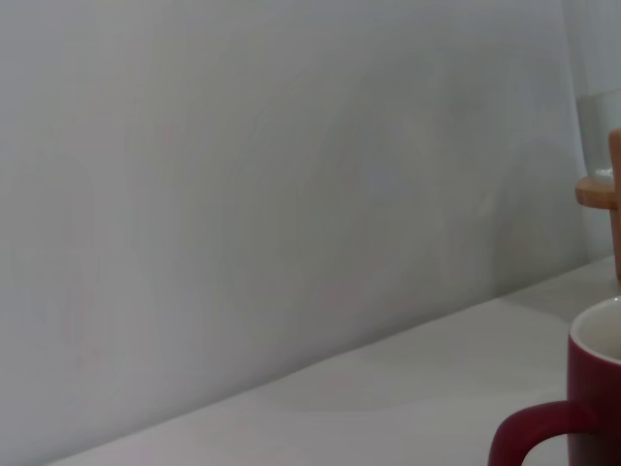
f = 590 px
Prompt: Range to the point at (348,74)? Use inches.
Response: 18.3 in

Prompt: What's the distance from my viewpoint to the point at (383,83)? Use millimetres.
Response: 479 mm

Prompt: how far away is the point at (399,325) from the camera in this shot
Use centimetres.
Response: 51.6 cm

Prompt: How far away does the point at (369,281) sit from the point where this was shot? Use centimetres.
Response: 49.8 cm

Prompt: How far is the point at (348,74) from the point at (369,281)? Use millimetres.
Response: 170 mm

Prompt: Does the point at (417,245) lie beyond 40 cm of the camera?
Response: yep

